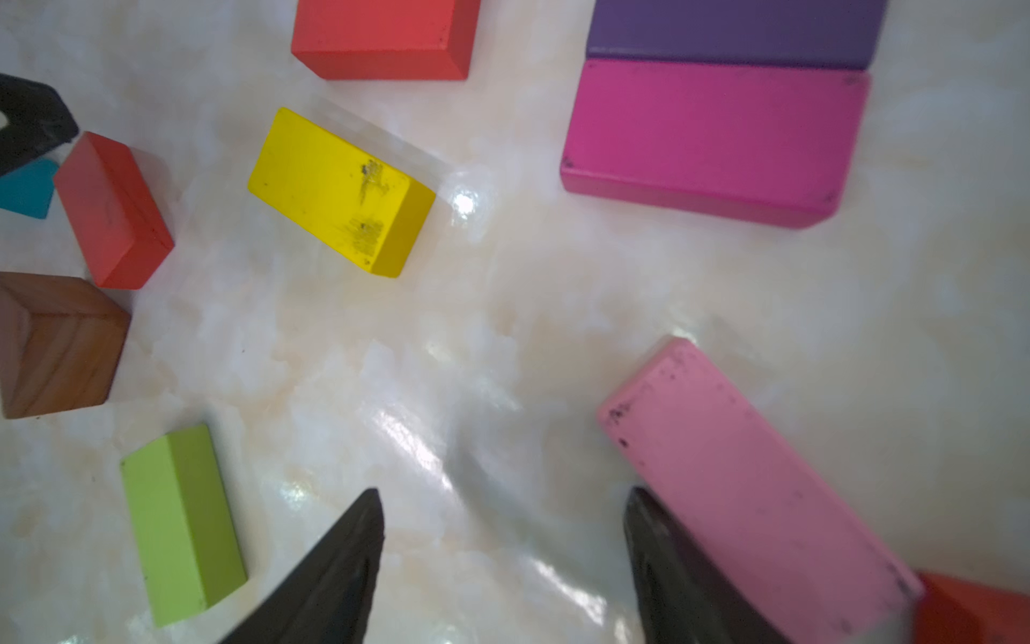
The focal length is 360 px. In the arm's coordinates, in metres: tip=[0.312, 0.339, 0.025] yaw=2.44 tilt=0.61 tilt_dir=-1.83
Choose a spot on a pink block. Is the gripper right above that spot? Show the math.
Pink block: pixel (716, 139)
Going straight down, the gripper lands at: (518, 494)
Error right in the picture ~ 0.052 m
Error up in the picture ~ 0.084 m
Picture right, in the arm's axes = (cos(yaw), sin(yaw)) = (cos(2.44), sin(2.44)) = (-0.764, 0.645)
Picture up, in the arm's axes = (-sin(yaw), cos(yaw)) = (-0.645, -0.764)
Move = error right * picture right + error up * picture up = 0.052 * (-0.764, 0.645) + 0.084 * (-0.645, -0.764) = (-0.094, -0.031) m
Goal = tip + move = (0.312, 0.339) + (-0.094, -0.031) = (0.218, 0.308) m
Length of the move = sqrt((-0.094)**2 + (-0.031)**2) = 0.099 m
Lined up (within 0.02 m)? 0.099 >= 0.02, so no
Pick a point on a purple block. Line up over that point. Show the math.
Purple block: pixel (727, 32)
Going straight down, the gripper lands at: (518, 494)
Error right in the picture ~ 0.054 m
Error up in the picture ~ 0.108 m
Picture right, in the arm's axes = (cos(yaw), sin(yaw)) = (cos(2.44), sin(2.44)) = (-0.764, 0.645)
Picture up, in the arm's axes = (-sin(yaw), cos(yaw)) = (-0.645, -0.764)
Move = error right * picture right + error up * picture up = 0.054 * (-0.764, 0.645) + 0.108 * (-0.645, -0.764) = (-0.111, -0.048) m
Goal = tip + move = (0.312, 0.339) + (-0.111, -0.048) = (0.201, 0.291) m
Length of the move = sqrt((-0.111)**2 + (-0.048)**2) = 0.121 m
Lined up to begin with (within 0.02 m)? 0.121 >= 0.02, so no
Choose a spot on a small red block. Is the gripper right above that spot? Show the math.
Small red block: pixel (126, 244)
Going straight down, the gripper lands at: (518, 494)
Error right in the picture ~ -0.158 m
Error up in the picture ~ 0.077 m
Picture right, in the arm's axes = (cos(yaw), sin(yaw)) = (cos(2.44), sin(2.44)) = (-0.764, 0.645)
Picture up, in the arm's axes = (-sin(yaw), cos(yaw)) = (-0.645, -0.764)
Move = error right * picture right + error up * picture up = -0.158 * (-0.764, 0.645) + 0.077 * (-0.645, -0.764) = (0.071, -0.161) m
Goal = tip + move = (0.312, 0.339) + (0.071, -0.161) = (0.383, 0.178) m
Length of the move = sqrt(0.071**2 + (-0.161)**2) = 0.176 m
Lined up (within 0.02 m)? 0.176 >= 0.02, so no
